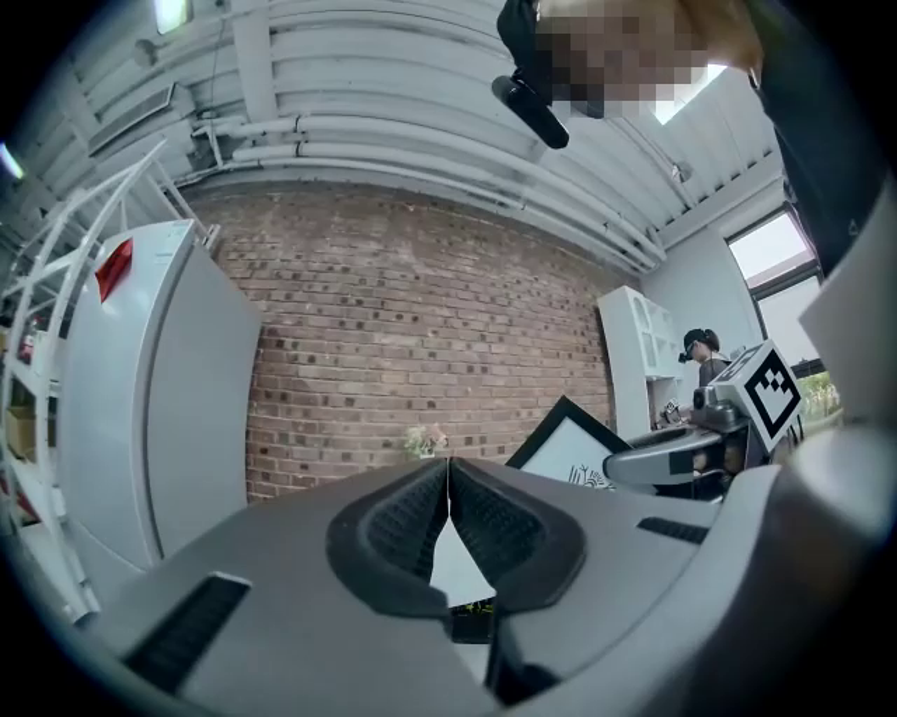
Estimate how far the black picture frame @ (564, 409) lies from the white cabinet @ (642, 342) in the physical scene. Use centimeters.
167.8 centimetres.

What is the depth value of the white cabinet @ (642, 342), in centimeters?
124.5 centimetres.

